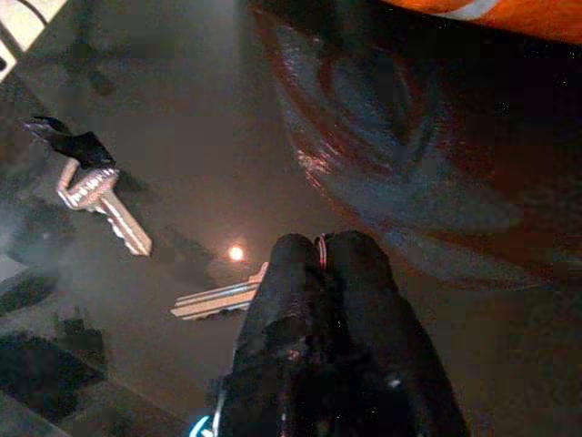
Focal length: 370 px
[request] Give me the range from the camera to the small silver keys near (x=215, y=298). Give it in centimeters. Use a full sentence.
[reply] The range from the camera to the small silver keys near (x=215, y=298) is 15.7cm.
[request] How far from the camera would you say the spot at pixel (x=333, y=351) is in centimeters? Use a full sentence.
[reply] From the lens, the spot at pixel (x=333, y=351) is about 6.0cm away.
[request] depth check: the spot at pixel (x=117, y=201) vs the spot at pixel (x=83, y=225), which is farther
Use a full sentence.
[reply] When the spot at pixel (x=117, y=201) and the spot at pixel (x=83, y=225) are compared by camera distance, the farther is the spot at pixel (x=83, y=225).
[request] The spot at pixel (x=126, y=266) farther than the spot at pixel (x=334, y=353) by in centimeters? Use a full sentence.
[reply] The difference in camera distance, the spot at pixel (x=126, y=266) minus the spot at pixel (x=334, y=353), is 11.4cm.
